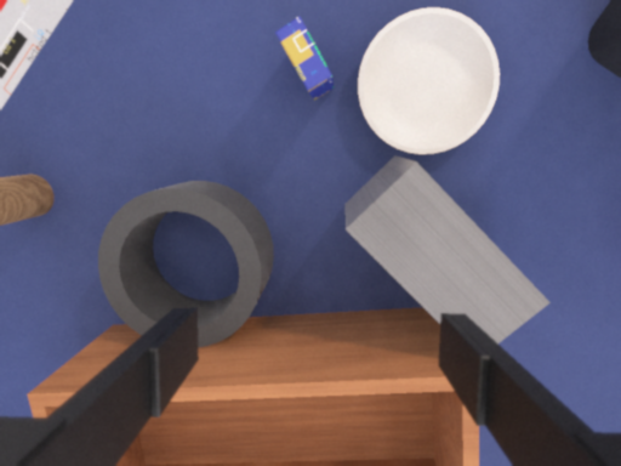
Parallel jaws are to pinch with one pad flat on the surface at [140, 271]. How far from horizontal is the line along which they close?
0°
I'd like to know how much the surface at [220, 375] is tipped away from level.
90°
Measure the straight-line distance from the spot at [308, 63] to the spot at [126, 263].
6.6 in
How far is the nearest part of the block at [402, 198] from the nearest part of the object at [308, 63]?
2.4 in
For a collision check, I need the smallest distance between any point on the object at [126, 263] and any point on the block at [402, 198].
2.2 in
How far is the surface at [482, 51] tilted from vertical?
42°
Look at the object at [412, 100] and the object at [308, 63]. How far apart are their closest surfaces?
0.6 in
